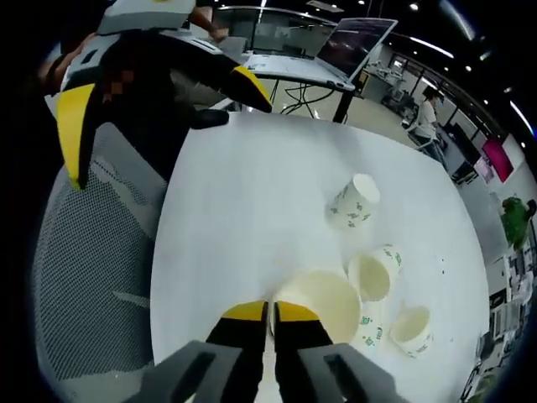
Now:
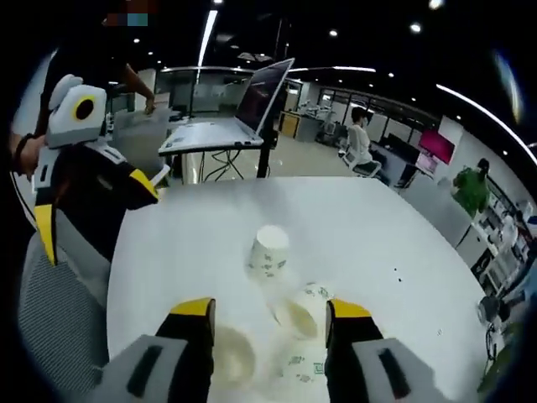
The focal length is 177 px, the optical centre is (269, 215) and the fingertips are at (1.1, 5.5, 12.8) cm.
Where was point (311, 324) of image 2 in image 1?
[382, 286]
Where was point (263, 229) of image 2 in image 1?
[358, 177]
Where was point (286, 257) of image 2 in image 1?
[371, 211]
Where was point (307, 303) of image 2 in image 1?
[386, 263]
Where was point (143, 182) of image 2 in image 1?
[252, 80]
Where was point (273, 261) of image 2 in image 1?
[361, 212]
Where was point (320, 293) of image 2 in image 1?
[396, 258]
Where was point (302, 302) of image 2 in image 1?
[383, 261]
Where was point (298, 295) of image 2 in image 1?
[378, 253]
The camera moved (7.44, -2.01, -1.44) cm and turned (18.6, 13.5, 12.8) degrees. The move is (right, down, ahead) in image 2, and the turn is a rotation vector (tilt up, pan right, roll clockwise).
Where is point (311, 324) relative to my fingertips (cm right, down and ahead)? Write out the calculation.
In image 1: (382, 286)
Lens distortion: too large to triangulate
Estimated depth ≈ 19.9 cm
Right of the camera ≈ 5.7 cm
Down from the camera ≈ 14.6 cm
From the fingertips = (right, down, depth) − fingertips = (5.7, 14.6, 19.9) − (1.1, 5.5, 12.8) = (4.6, 9.1, 7.1) cm
Is that point where the fingertips would close? no
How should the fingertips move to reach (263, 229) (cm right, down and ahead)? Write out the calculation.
In image 1: (358, 177)
Lens distortion: too large to triangulate
Estimated depth ≈ 27.7 cm
Right of the camera ≈ -0.8 cm
Down from the camera ≈ 2.3 cm
From the fingertips = (right, down, depth) − fingertips = (-0.8, 2.3, 27.7) − (1.1, 5.5, 12.8) = (-1.9, -3.2, 14.9) cm
Is that point where the fingertips would close? no
